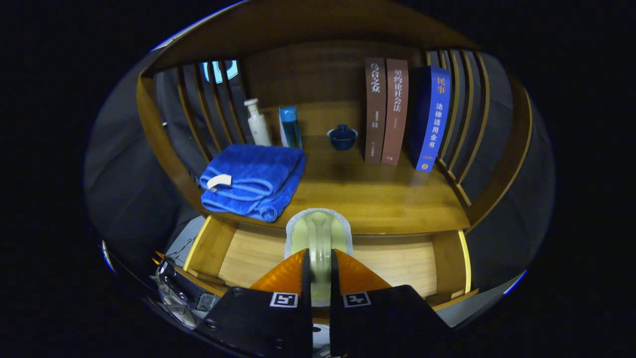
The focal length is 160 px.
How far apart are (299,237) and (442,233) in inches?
11.02

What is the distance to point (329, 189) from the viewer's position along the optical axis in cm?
30.2

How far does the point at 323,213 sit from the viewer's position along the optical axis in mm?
175

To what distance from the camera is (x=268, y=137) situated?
0.381 metres

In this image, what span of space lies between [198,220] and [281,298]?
4.590ft

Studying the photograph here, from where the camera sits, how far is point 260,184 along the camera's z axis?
0.246 meters

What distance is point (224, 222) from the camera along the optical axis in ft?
1.014

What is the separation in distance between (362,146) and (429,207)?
0.240 meters

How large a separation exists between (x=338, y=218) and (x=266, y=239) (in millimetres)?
236

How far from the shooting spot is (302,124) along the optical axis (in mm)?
456

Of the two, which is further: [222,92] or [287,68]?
[287,68]

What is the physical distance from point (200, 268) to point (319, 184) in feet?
1.043

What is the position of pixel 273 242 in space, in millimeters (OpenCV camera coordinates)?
(-109, 146, 331)

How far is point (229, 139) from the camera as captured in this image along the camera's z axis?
1.143 feet

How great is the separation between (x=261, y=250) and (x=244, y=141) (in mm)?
336

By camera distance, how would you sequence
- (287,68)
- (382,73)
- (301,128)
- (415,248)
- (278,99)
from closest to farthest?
(382,73)
(415,248)
(287,68)
(278,99)
(301,128)

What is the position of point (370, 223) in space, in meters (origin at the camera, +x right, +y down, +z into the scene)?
(0.073, 0.065, 0.235)

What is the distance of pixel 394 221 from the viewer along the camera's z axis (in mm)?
231

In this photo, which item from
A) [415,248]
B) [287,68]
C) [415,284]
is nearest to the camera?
[415,284]

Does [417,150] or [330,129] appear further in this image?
[330,129]

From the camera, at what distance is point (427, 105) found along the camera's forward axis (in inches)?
8.53

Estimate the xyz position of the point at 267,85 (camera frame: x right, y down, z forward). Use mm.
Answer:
(-157, -330, 365)

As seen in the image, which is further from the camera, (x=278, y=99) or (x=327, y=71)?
(x=278, y=99)
